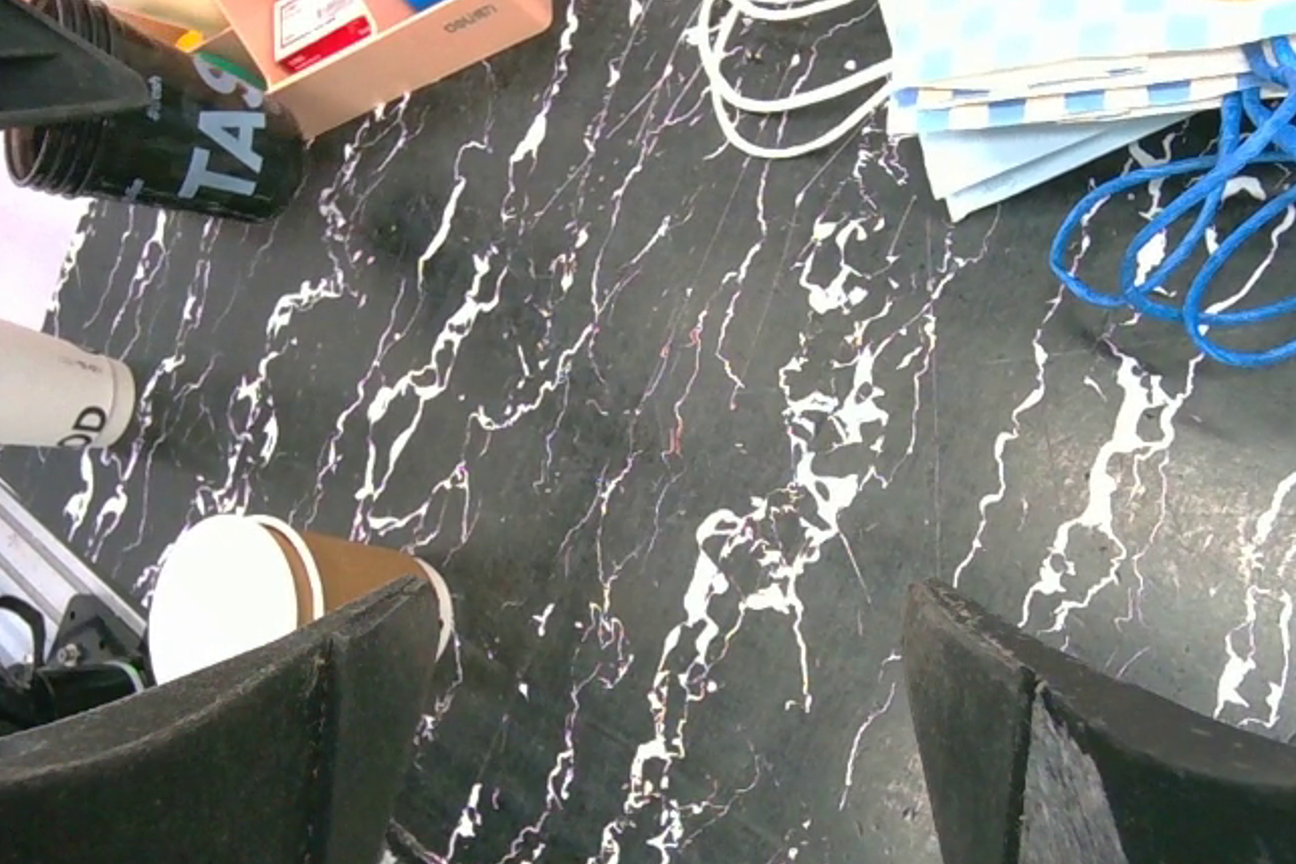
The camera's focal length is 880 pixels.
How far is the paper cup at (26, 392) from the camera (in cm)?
53.7
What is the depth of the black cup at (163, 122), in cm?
40.3
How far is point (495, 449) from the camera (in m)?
0.44
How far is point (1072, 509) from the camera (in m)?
0.32
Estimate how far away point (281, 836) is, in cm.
9.5
